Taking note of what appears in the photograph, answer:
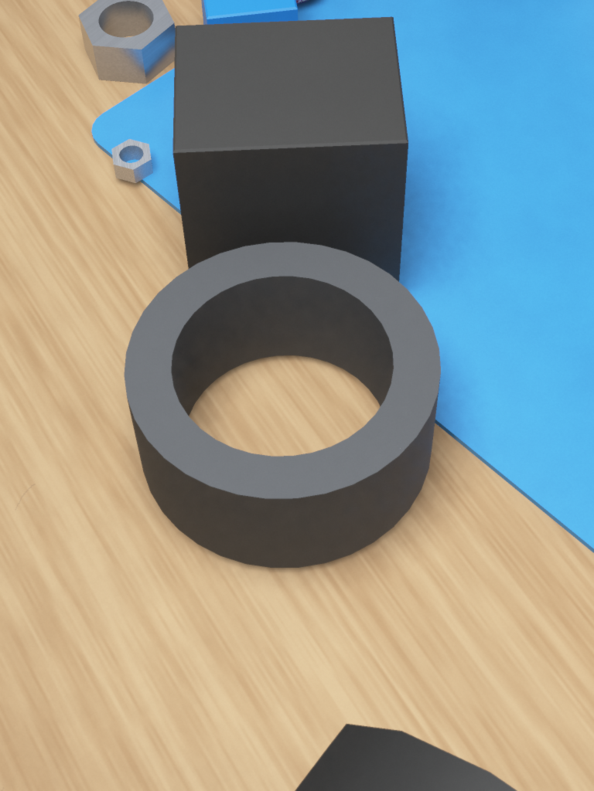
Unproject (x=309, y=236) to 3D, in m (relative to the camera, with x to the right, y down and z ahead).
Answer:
(0.005, -0.059, 0.501)

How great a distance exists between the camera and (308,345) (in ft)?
1.679

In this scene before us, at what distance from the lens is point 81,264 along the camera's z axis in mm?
550

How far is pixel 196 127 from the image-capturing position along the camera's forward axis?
46.8cm

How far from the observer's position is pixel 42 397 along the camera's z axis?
1.682 ft

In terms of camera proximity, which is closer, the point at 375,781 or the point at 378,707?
the point at 375,781

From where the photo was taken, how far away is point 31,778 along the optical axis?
429 millimetres

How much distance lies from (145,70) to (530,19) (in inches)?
7.15

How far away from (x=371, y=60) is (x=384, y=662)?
0.214m

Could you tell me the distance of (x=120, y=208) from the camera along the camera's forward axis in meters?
0.567

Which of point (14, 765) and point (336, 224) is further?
point (336, 224)

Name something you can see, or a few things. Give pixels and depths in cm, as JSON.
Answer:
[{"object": "nut", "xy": [129, 154], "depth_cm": 57.6}]

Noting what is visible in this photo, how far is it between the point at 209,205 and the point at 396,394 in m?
0.101

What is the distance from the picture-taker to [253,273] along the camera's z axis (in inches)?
18.90

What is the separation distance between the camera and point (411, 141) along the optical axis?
582mm

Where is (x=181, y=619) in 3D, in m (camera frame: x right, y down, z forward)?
(-0.040, 0.077, 0.459)

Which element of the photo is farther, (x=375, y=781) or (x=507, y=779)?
(x=507, y=779)

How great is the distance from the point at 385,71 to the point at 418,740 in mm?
285
